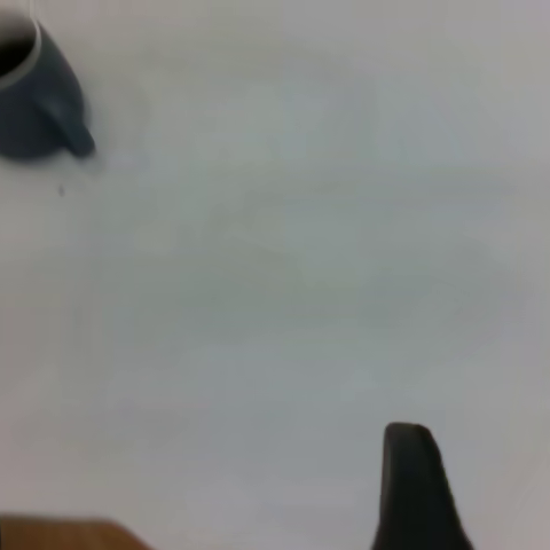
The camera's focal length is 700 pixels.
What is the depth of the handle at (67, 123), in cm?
56.0
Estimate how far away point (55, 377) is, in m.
0.502
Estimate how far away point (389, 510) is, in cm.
9.6
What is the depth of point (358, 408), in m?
0.479
